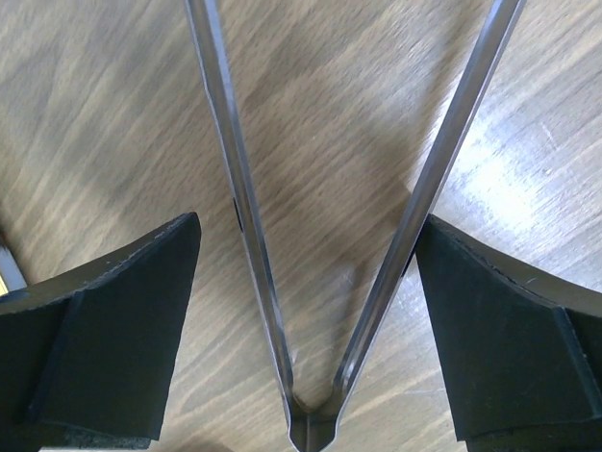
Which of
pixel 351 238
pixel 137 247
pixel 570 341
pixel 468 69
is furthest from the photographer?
pixel 351 238

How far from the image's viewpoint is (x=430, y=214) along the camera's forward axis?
5.23 inches

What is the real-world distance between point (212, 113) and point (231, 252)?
0.178 feet

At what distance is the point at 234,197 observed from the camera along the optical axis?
0.481 ft

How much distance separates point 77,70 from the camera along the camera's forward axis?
0.140 metres

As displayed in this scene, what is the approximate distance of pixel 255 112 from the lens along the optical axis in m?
0.140

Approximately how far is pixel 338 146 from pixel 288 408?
4.59 inches

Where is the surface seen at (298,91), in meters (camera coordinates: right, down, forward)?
(-0.001, -0.049, 0.137)

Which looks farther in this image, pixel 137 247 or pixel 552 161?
pixel 552 161

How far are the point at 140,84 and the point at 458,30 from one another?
116 mm

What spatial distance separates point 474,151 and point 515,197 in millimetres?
24

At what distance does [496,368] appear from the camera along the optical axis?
85 millimetres

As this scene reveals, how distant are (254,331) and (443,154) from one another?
10.3 cm

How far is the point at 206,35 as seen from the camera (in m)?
0.132

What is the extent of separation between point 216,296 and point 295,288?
1.31 inches

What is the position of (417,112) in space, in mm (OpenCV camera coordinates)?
(43, -41, 137)

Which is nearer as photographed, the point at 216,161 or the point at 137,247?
the point at 137,247

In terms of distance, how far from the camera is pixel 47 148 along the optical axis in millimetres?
147

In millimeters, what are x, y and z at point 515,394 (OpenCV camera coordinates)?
(45, 36, 78)

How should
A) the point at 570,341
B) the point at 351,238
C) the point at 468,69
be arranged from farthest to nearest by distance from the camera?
the point at 351,238 > the point at 468,69 > the point at 570,341

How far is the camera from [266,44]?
0.442 ft

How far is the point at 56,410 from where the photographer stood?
0.068 meters
